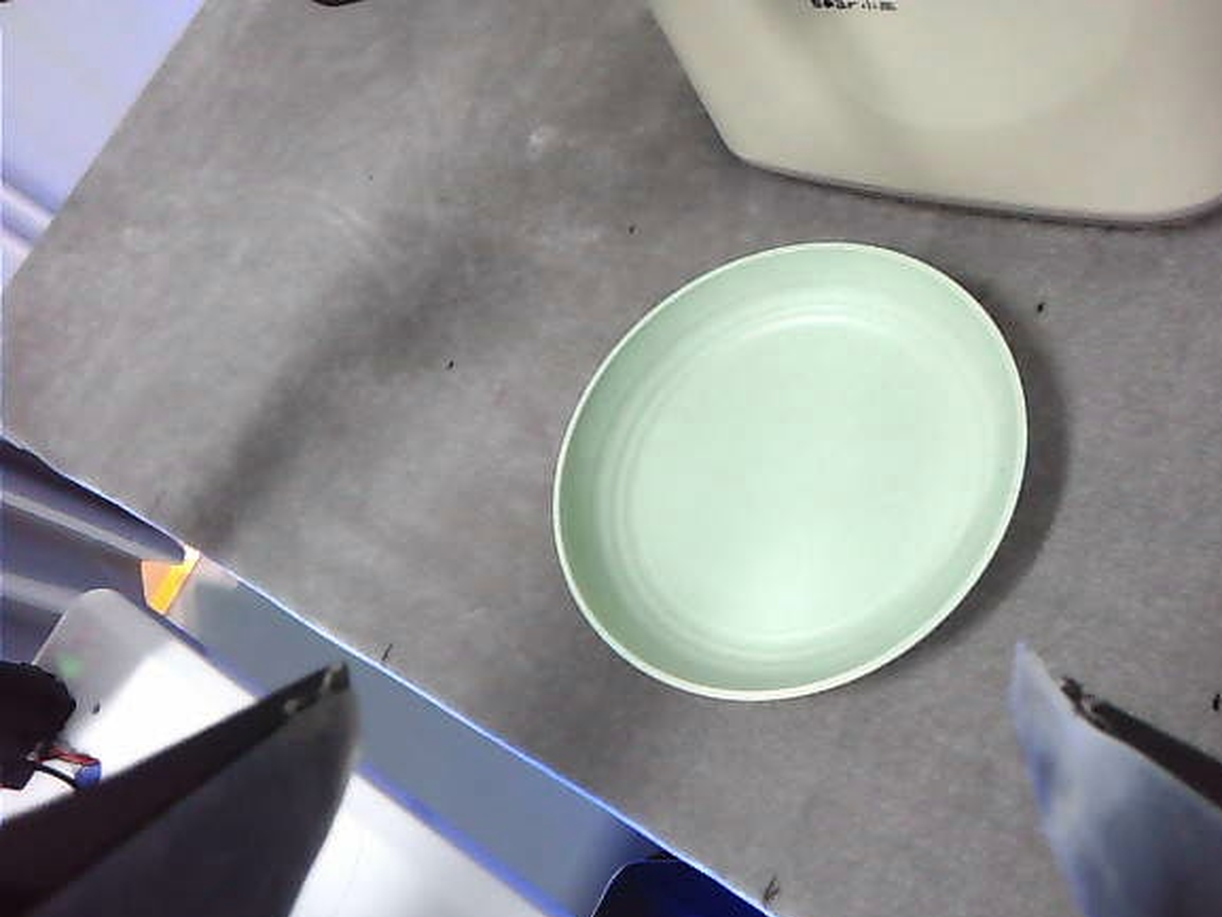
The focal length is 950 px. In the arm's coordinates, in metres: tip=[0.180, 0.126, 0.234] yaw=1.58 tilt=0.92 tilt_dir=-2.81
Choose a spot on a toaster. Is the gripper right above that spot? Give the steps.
Toaster: pixel (1112, 111)
Where the gripper would land: (945, 881)
Error right in the picture ≈ 0.093 m
Error up in the picture ≈ 0.227 m
Picture right, in the arm's axes = (cos(yaw), sin(yaw)) = (cos(1.58), sin(1.58)) = (-0.009, 1.000)
Picture up, in the arm's axes = (-sin(yaw), cos(yaw)) = (-1.000, -0.009)
Move = error right × picture right + error up × picture up = 0.093 × (-0.009, 1.000) + 0.227 × (-1.000, -0.009) = (-0.228, 0.091) m
Goal = tip + move = (0.180, 0.126) + (-0.228, 0.091) = (-0.048, 0.217) m
Distance to move = √((-0.228)² + 0.091²) = 0.245 m
Lined up (within 0.02 m)? 0.245 ≥ 0.02, so no
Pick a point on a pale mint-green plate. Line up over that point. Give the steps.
Pale mint-green plate: pixel (793, 456)
Where the gripper would land: (945, 881)
Error right in the picture ≈ -0.042 m
Error up in the picture ≈ 0.167 m
Picture right, in the arm's axes = (cos(yaw), sin(yaw)) = (cos(1.58), sin(1.58)) = (-0.009, 1.000)
Picture up, in the arm's axes = (-sin(yaw), cos(yaw)) = (-1.000, -0.009)
Move = error right × picture right + error up × picture up = -0.042 × (-0.009, 1.000) + 0.167 × (-1.000, -0.009) = (-0.167, -0.044) m
Goal = tip + move = (0.180, 0.126) + (-0.167, -0.044) = (0.013, 0.082) m
Distance to move = √((-0.167)² + (-0.044)²) = 0.173 m
Lined up before moving (within 0.02 m)? 0.173 ≥ 0.02, so no
